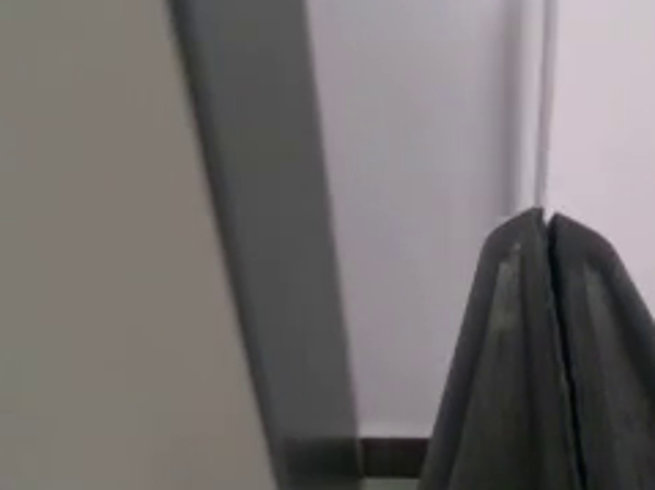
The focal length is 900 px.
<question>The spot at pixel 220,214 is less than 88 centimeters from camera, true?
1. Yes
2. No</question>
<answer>1</answer>
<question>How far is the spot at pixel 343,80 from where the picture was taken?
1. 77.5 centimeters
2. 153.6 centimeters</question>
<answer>1</answer>
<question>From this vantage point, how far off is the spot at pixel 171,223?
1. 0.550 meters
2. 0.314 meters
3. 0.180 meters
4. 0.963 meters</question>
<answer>1</answer>
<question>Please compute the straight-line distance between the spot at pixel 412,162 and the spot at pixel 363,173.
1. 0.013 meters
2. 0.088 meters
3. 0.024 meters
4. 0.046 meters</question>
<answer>4</answer>
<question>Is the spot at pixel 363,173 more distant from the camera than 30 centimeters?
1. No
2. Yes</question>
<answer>2</answer>
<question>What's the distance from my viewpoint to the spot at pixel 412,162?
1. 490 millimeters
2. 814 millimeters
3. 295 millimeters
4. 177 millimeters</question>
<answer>2</answer>
